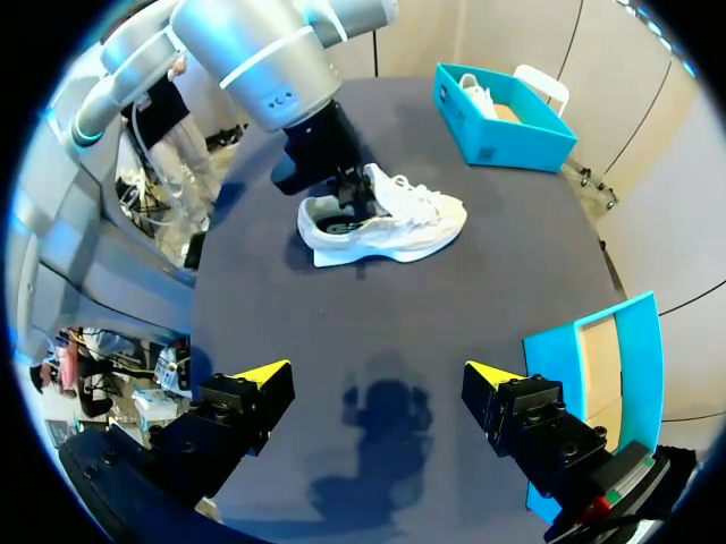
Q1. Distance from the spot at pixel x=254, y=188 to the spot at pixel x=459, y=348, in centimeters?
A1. 56.7 cm

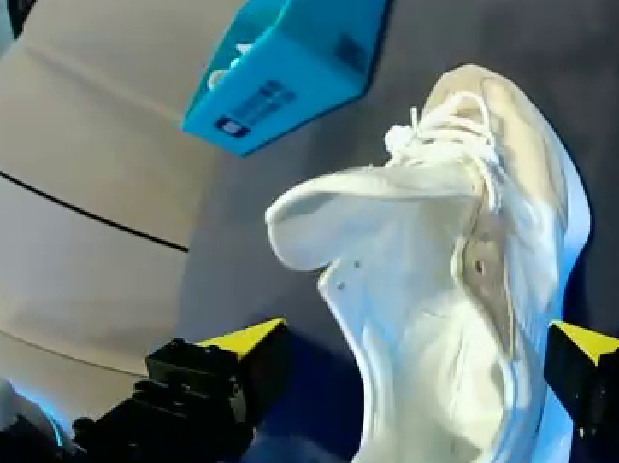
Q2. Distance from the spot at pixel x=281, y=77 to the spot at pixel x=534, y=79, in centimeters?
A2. 29.7 cm

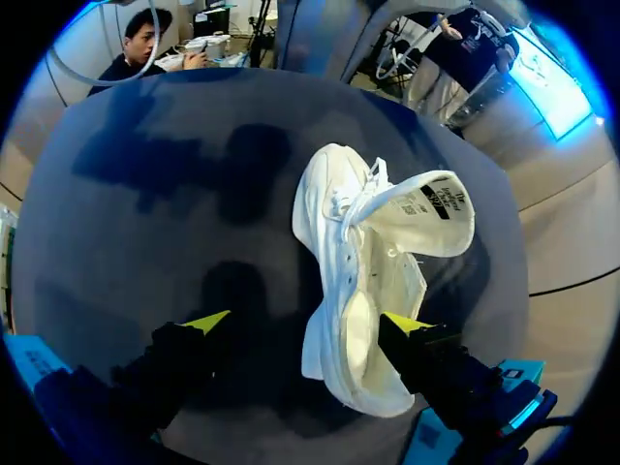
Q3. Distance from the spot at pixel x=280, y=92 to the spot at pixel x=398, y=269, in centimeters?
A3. 35.1 cm

